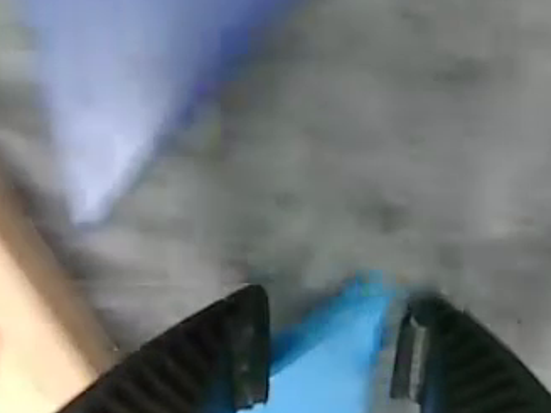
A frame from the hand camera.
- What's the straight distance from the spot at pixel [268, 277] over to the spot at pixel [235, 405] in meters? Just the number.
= 0.020
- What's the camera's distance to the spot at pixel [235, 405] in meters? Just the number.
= 0.115
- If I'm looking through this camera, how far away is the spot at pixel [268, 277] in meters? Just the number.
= 0.123
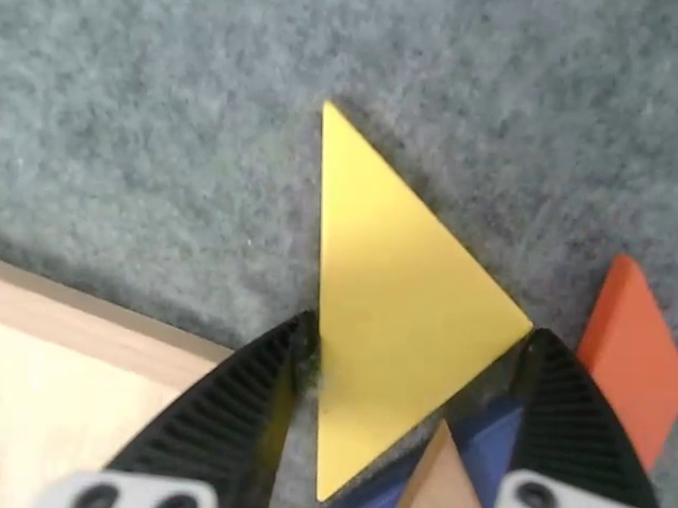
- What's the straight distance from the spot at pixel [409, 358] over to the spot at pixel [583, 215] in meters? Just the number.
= 0.053
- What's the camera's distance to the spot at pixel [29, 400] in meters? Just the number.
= 0.121
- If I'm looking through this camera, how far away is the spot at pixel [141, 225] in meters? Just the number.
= 0.113
